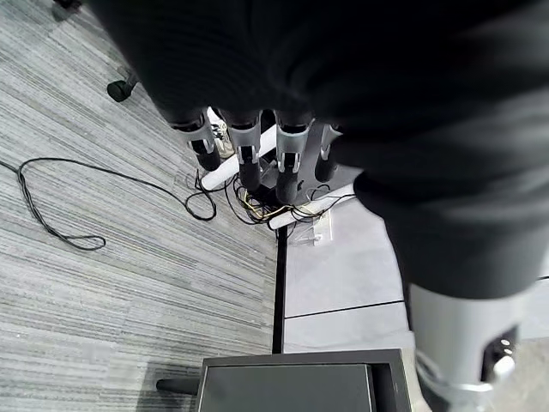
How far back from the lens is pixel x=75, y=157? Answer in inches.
25.8 inches
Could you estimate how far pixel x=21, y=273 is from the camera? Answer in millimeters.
512 millimeters
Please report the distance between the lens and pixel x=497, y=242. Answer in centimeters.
6.3 centimeters
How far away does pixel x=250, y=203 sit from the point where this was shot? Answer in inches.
41.9 inches
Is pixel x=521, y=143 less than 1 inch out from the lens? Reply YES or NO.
NO
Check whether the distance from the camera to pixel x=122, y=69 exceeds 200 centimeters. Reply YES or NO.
NO
